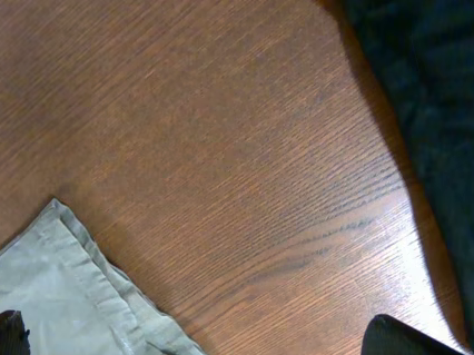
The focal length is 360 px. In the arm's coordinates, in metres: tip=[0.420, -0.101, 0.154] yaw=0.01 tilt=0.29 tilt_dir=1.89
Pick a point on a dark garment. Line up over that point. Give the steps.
Dark garment: pixel (461, 53)
Spot straight below the gripper: (216, 212)
Error right in the picture ≈ 0.136 m
Error up in the picture ≈ 0.100 m
Picture right, in the arm's axes = (cos(yaw), sin(yaw)) = (cos(0.01), sin(0.01)) = (1.000, 0.010)
Picture up, in the arm's axes = (-sin(yaw), cos(yaw)) = (-0.010, 1.000)
Move = error right × picture right + error up × picture up = 0.136 × (1.000, 0.010) + 0.100 × (-0.010, 1.000) = (0.135, 0.101) m
Target = tip + move = (0.420, -0.101) + (0.135, 0.101) = (0.555, 0.000) m
Length of the move = √(0.135² + 0.101²) = 0.169 m
Lined up to begin with (within 0.02 m)? 0.169 ≥ 0.02, so no
